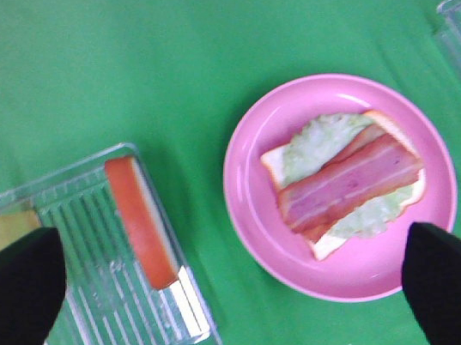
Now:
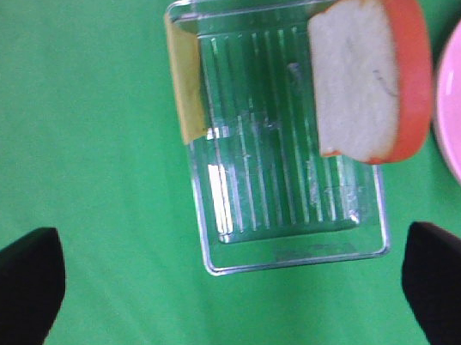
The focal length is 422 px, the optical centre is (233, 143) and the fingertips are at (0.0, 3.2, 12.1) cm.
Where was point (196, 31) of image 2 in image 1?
[32, 207]
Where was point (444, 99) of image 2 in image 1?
[238, 206]
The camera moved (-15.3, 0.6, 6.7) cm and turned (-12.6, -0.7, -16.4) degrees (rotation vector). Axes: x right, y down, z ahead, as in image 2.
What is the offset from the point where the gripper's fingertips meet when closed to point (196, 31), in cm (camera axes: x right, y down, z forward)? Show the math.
Match in image 1: (32, 207)
Lens distortion: small
Corrected for the turn = (32, 207) rotated by (12.6, 0.7, 16.4) degrees = (40, 56)
Shift in x = 40 - 196 = -156 px
Pixels from centre = 40 - 233 = -193 px
Depth = (focal length * move right - pixels from centre * move ahead) / shift = (422 * (-15.3) - (-193) * 6.7) / (-156) = (-6456.6 - (-1293.1)) / (-156) = -5163.5 / (-156) = 33.1 cm
Right of the camera = (x - centre x) * depth / focal length = (196 - 233) * 33.1 / 422 = -2.9 cm
Down from the camera = (y - centre y) * depth / focal length = (31 - 143) * 33.1 / 422 = -8.8 cm
Offset = (right, down, depth) - fingertips = (-2.9, -8.8, 33.1) - (0.0, 3.2, 12.1) = (-2.9, -12.0, 21.0) cm
Between the fingers? no
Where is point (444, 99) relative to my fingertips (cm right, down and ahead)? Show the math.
Match in image 1: (238, 206)
Lens distortion: small
Corrected for the turn = (238, 206) rotated by (12.6, 0.7, 16.4) degrees = (238, 114)
Shift in x = 238 - 444 = -206 px
Pixels from centre = 238 - 233 = 5 px
Depth = (focal length * move right - pixels from centre * move ahead) / shift = (422 * (-15.3) - 5 * 6.7) / (-206) = (-6456.6 - 33.5) / (-206) = -6490.1 / (-206) = 31.5 cm
Right of the camera ≈ 15.5 cm
Down from the camera ≈ -3.3 cm
Offset = (right, down, depth) - fingertips = (15.5, -3.3, 31.5) - (0.0, 3.2, 12.1) = (15.5, -6.5, 19.4) cm
Between the fingers? no
